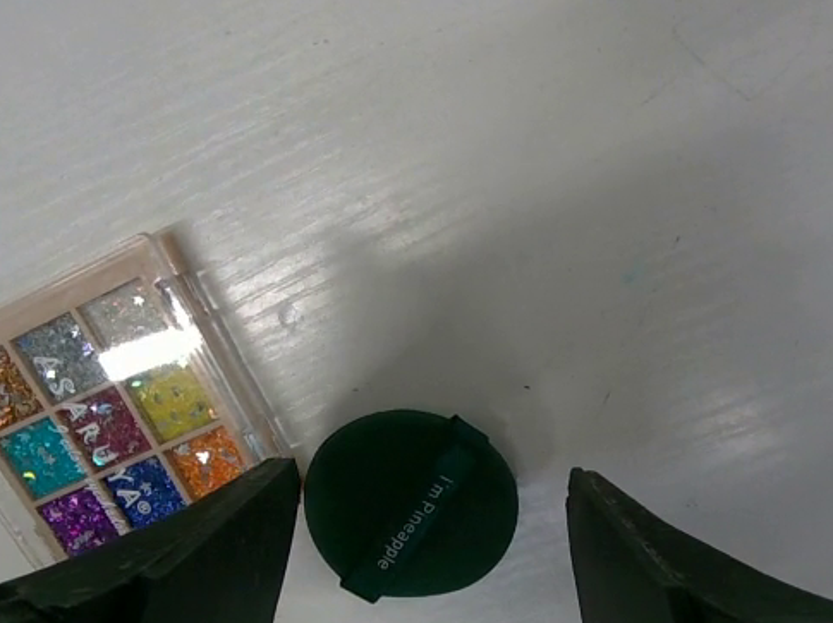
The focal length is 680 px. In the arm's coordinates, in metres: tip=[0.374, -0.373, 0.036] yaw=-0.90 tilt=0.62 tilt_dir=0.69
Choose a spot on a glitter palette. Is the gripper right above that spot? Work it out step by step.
Glitter palette: pixel (86, 417)
Going straight down, the gripper lands at: (429, 467)
Error right in the image ≈ -0.083 m
Error up in the image ≈ 0.010 m
Image right, in the arm's axes = (cos(yaw), sin(yaw)) = (cos(-0.90), sin(-0.90)) = (0.622, -0.783)
Image up, in the arm's axes = (-sin(yaw), cos(yaw)) = (0.783, 0.622)
Move = error right × image right + error up × image up = -0.083 × (0.622, -0.783) + 0.010 × (0.783, 0.622) = (-0.044, 0.071) m
Target = tip + move = (0.374, -0.373) + (-0.044, 0.071) = (0.330, -0.302) m
Distance to move = √((-0.044)² + 0.071²) = 0.084 m
Lined up (within 0.02 m)? 0.084 ≥ 0.02, so no
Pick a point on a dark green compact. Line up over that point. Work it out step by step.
Dark green compact: pixel (407, 507)
Going straight down, the gripper lands at: (429, 467)
Error right in the image ≈ -0.005 m
Error up in the image ≈ -0.010 m
Image right, in the arm's axes = (cos(yaw), sin(yaw)) = (cos(-0.90), sin(-0.90)) = (0.622, -0.783)
Image up, in the arm's axes = (-sin(yaw), cos(yaw)) = (0.783, 0.622)
Move = error right × image right + error up × image up = -0.005 × (0.622, -0.783) + (-0.010) × (0.783, 0.622) = (-0.011, -0.002) m
Target = tip + move = (0.374, -0.373) + (-0.011, -0.002) = (0.363, -0.375) m
Distance to move = √((-0.011)² + (-0.002)²) = 0.011 m
Already lined up (within 0.02 m)? 0.011 < 0.02, so yes
